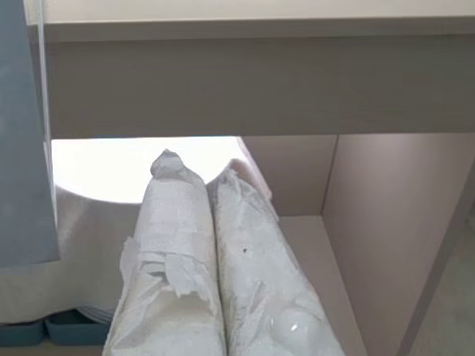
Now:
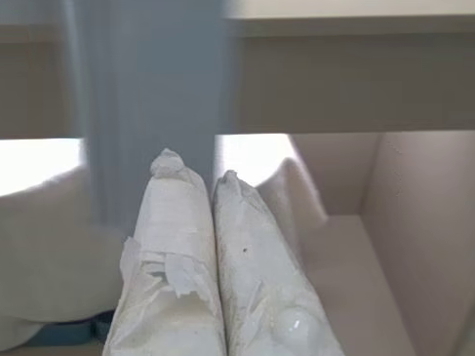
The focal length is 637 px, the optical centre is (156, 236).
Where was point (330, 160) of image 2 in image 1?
[286, 161]
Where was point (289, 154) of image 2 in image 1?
[238, 156]
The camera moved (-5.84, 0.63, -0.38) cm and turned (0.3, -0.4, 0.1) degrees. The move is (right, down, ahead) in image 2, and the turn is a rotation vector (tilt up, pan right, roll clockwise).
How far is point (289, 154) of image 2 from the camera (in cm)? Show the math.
Match in image 1: (238, 156)
Lens distortion: small
With the camera's turn undone = (238, 156) rotated by (-0.3, 0.4, -0.1) degrees = (242, 159)
Parallax in x = 242 - 289 = -47 px
Pixels from centre = 242 - 156 = 86 px
Depth = (focal length · move right - pixels from centre · move ahead) / parallax = (637 · (-5.84) - 86 · (-0.38)) / (-47) = (-3720.08 - (-32.68)) / (-47) = -3687.4 / (-47) = 78.5 cm
